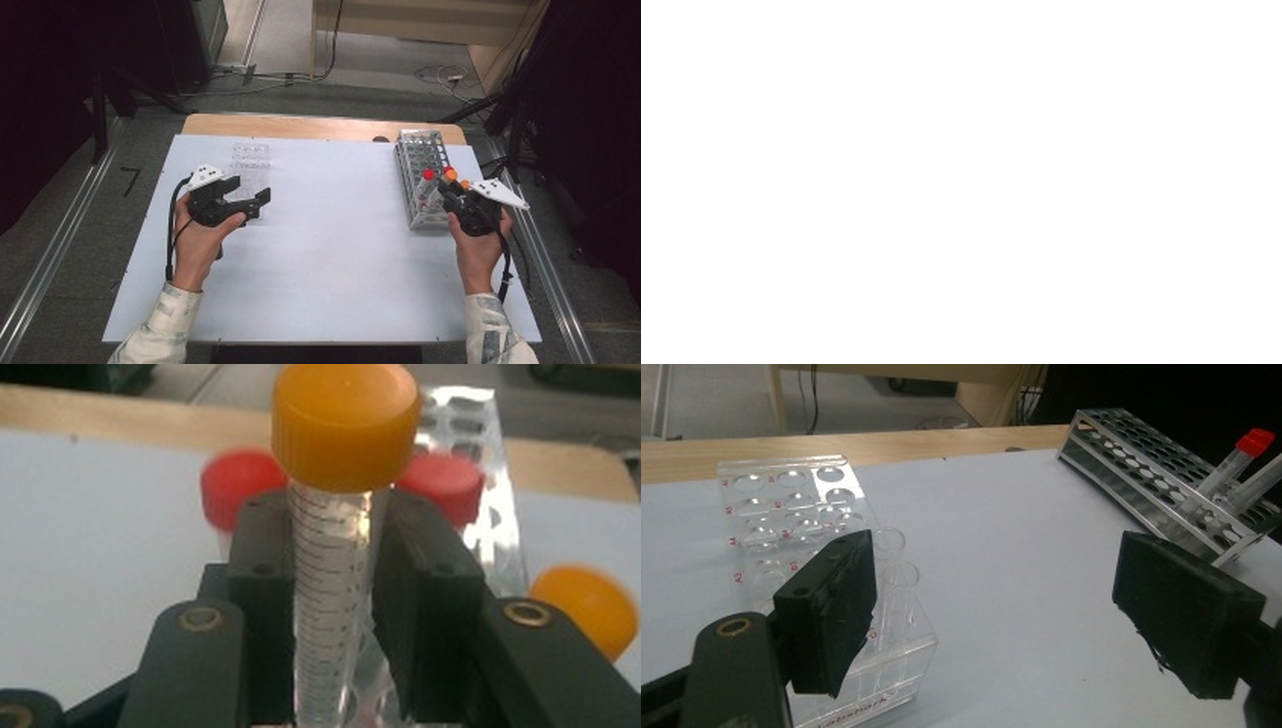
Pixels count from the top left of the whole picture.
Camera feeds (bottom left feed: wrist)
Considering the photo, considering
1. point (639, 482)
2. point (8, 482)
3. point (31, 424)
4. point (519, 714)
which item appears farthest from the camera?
point (639, 482)

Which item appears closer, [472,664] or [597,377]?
[472,664]

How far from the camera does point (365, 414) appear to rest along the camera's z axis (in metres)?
0.064

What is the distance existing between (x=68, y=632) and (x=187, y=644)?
219 mm

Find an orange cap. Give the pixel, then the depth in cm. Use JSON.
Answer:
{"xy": [342, 417], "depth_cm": 6.3}

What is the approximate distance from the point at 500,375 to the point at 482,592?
219.7cm

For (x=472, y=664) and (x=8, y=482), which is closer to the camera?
(x=472, y=664)

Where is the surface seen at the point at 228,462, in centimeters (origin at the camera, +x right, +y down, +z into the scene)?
(-2.2, -2.0, 12.9)

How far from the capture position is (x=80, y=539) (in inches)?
12.01

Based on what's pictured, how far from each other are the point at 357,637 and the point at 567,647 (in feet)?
0.146

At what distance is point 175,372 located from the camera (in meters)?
2.003

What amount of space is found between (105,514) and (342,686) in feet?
0.817

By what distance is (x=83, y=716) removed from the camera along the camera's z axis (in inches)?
2.61

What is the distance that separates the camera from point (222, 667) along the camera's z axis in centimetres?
6.2

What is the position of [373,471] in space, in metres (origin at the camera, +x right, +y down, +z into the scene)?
(0.006, -0.009, 0.069)

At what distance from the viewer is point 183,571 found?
289 millimetres

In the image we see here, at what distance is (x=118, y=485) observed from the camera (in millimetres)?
345

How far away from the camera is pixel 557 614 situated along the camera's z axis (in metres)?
0.074
